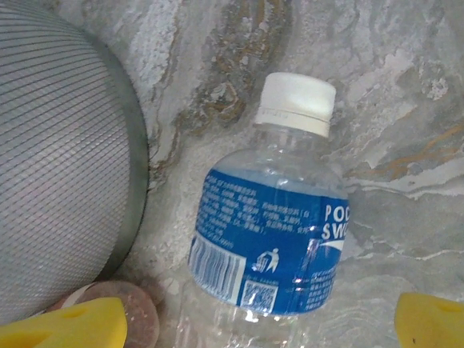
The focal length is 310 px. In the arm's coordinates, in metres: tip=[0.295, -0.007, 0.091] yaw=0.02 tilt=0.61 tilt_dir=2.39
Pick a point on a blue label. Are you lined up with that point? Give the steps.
Blue label: pixel (272, 241)
Going straight down, the gripper lands at: (284, 290)
Gap right in the picture ≈ -0.004 m
Gap up in the picture ≈ 0.017 m
Picture right, in the arm's axes = (cos(yaw), sin(yaw)) = (cos(0.02), sin(0.02)) = (1.000, 0.020)
Picture up, in the arm's axes = (-sin(yaw), cos(yaw)) = (-0.020, 1.000)
Move = gap right × picture right + gap up × picture up = -0.004 × (1.000, 0.020) + 0.017 × (-0.020, 1.000) = (-0.004, 0.017) m
Goal = tip + move = (0.295, -0.007) + (-0.004, 0.017) = (0.291, 0.010) m
Length of the move = √((-0.004)² + 0.017²) = 0.017 m
Lined up (within 0.02 m)? 0.017 < 0.02, so yes
